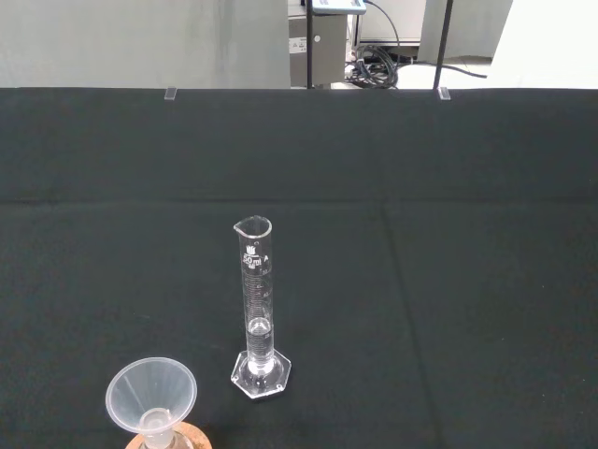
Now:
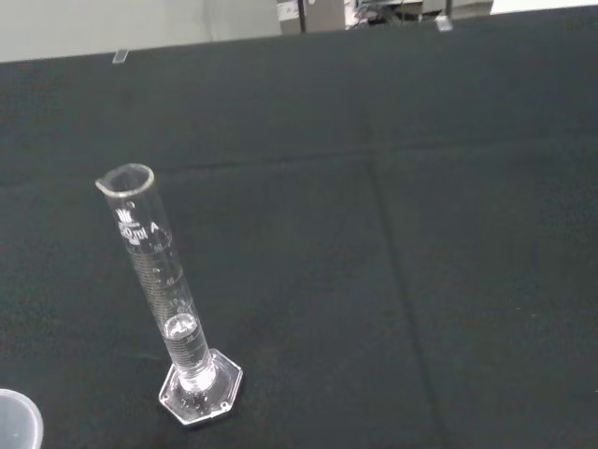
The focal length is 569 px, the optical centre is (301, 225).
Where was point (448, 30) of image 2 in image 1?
[446, 100]
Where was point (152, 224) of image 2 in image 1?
[265, 256]
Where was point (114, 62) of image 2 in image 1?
[166, 98]
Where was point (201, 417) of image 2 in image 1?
[262, 394]
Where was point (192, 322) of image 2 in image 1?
[268, 325]
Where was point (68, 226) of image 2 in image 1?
[145, 240]
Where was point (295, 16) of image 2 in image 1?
[301, 51]
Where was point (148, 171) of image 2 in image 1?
[268, 222]
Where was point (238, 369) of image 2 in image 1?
[289, 362]
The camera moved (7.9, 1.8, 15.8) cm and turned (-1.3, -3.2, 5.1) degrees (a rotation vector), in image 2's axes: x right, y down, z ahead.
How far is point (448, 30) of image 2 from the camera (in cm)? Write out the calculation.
Match in image 1: (446, 100)
Lens distortion: small
With the camera's turn undone = (446, 100) rotated by (1.3, 3.2, -5.1) degrees = (469, 70)
Disparity in y = 70 − 30 = 40 px
Pixels from centre = 70 − 225 = -155 px
Depth = (focal length × move down − pixels from centre × move ahead) / disparity = (569 × 1.8 − (-155) × 15.8) / 40 = (1024.2 − (-2449)) / 40 = 3473.2 / 40 = 86.8 cm
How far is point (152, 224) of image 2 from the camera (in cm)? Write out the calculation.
Match in image 1: (265, 256)
Lens distortion: small
With the camera's turn undone = (265, 256) rotated by (1.3, 3.2, -5.1) degrees = (299, 245)
Disparity in x = 299 − 152 = 147 px
Pixels from centre = 299 − 301 = -2 px
Depth = (focal length × move right − pixels from centre × move ahead) / disparity = (569 × 7.9 − (-2) × 15.8) / 147 = (4495.1 − (-31.6)) / 147 = 4526.7 / 147 = 30.8 cm
